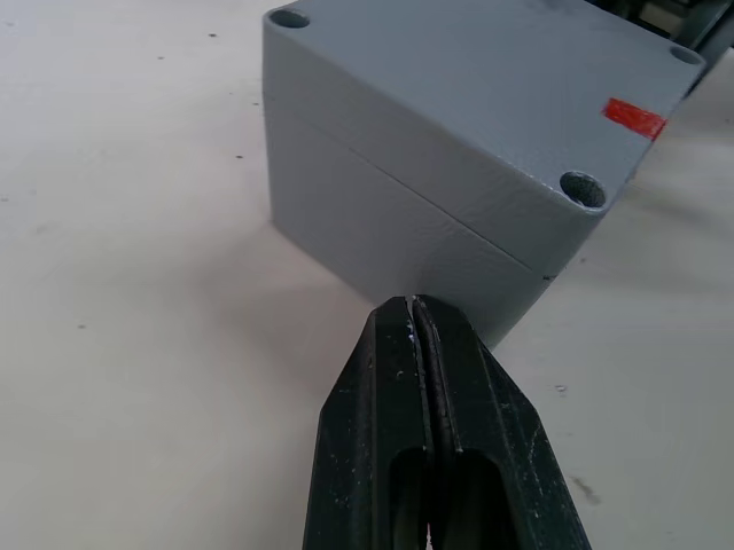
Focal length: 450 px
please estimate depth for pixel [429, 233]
84 mm.
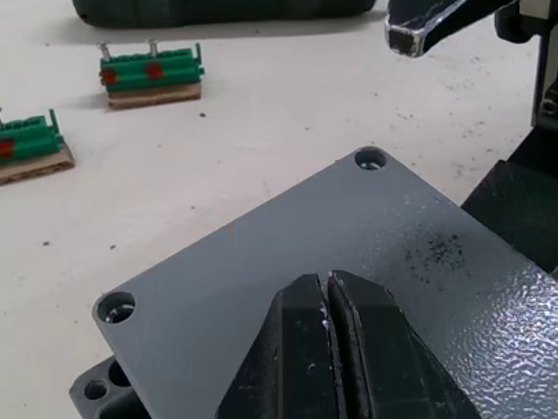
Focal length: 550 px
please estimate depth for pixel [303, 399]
63 mm.
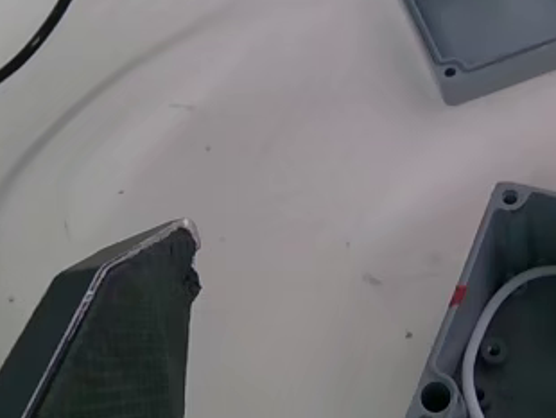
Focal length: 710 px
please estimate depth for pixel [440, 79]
255 mm.
